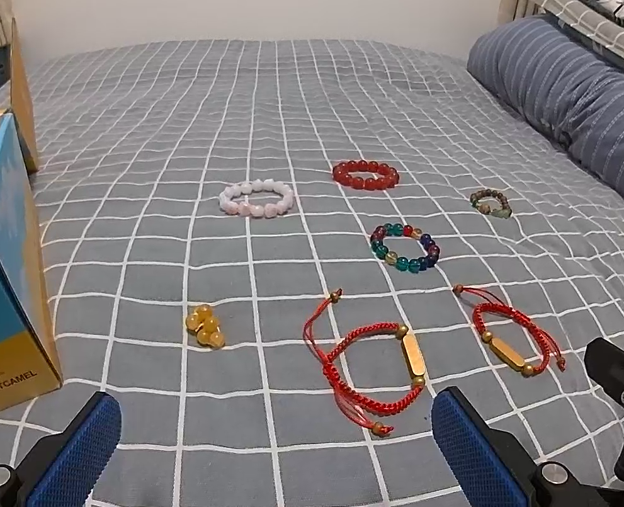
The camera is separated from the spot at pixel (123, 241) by 11.6 inches.
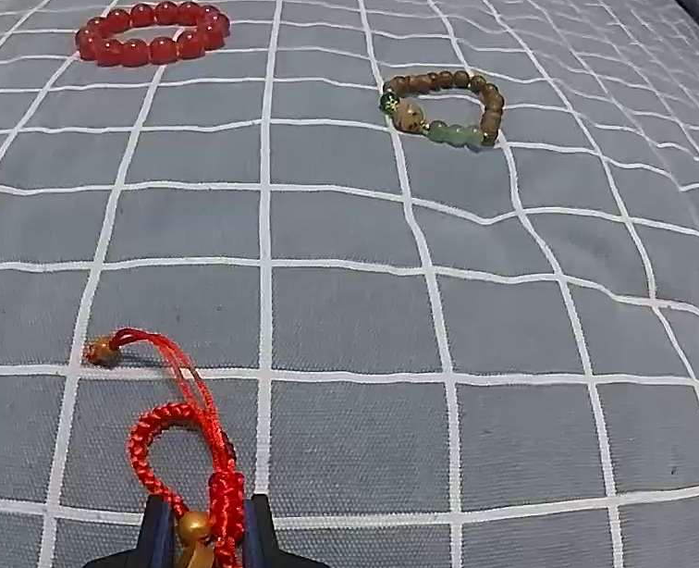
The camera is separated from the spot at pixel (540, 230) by 7.9 inches.
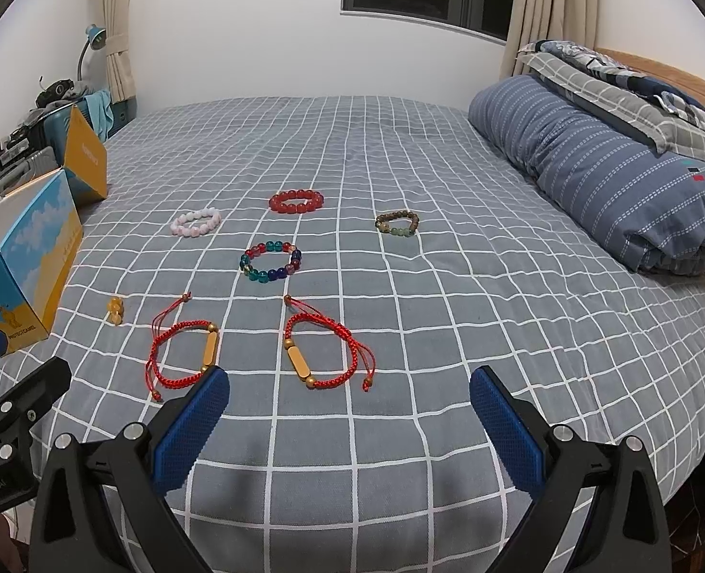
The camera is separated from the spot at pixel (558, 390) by 7.6 inches.
